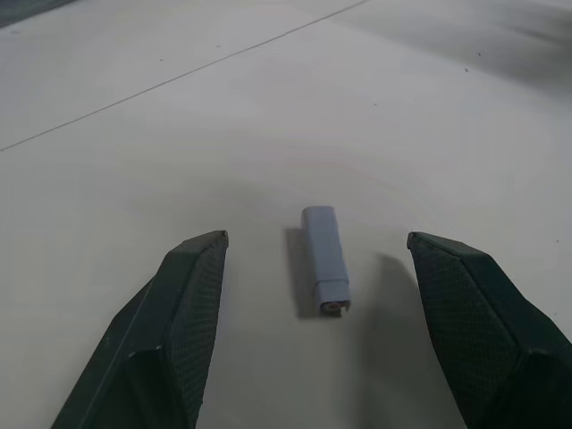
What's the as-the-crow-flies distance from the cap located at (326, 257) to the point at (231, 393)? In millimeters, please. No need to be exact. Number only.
42

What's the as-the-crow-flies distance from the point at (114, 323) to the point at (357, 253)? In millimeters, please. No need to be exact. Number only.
73

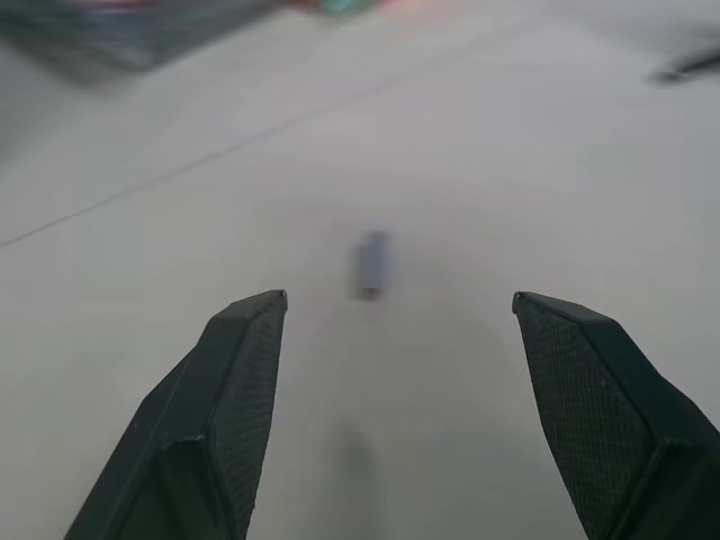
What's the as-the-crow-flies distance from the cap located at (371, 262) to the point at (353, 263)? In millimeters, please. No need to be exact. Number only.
8

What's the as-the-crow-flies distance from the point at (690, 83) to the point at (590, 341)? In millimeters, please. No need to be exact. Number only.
336

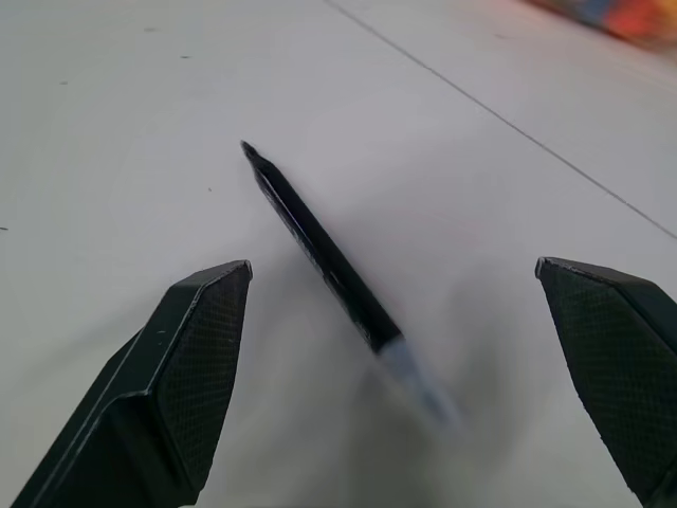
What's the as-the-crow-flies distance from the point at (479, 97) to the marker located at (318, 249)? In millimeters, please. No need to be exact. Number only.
176

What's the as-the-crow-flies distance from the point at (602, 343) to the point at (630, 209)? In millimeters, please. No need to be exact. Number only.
188

